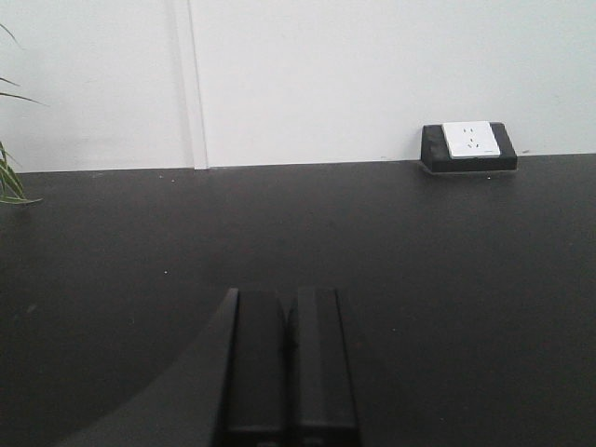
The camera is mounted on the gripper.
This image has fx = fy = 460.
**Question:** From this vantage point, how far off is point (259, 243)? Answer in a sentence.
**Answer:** Looking through the camera, point (259, 243) is about 22.7 inches away.

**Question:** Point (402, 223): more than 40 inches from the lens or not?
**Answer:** No

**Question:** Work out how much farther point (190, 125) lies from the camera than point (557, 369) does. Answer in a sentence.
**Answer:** Point (190, 125) sits deeper in the scene than point (557, 369), by 20.6 inches.

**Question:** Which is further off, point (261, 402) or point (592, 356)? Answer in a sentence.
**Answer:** Of point (261, 402) and point (592, 356), the camera is farther from point (592, 356).

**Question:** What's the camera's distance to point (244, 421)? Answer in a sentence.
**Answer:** In camera coordinates, point (244, 421) has a depth of 3.0 inches.

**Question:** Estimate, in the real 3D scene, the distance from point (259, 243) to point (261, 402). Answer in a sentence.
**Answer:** The distance from point (259, 243) to point (261, 402) is 19.6 inches.

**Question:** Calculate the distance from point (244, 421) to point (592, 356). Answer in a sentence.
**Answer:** Measured in 3D, the distance from point (244, 421) to point (592, 356) is 15.2 inches.

